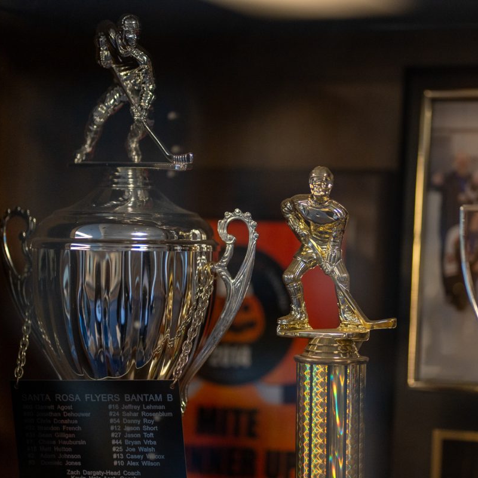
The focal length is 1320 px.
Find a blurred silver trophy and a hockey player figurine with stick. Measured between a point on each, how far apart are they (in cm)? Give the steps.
Blurred silver trophy: pixel (125, 256), depth: about 108.5 cm
Hockey player figurine with stick: pixel (322, 254), depth: about 108.4 cm
Gap across the image: about 16.1 cm
Depth gap = 108.5 - 108.4 = 0.1 cm
Distance = sqrt(gap across the image^2 + depth gap^2) = sqrt(16.1^2 + 0.1^2) = 16.1 cm
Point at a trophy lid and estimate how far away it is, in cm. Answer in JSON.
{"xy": [124, 218], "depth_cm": 110.0}
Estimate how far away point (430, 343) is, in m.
1.193
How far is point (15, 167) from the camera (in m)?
1.205
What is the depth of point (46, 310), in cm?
111.1
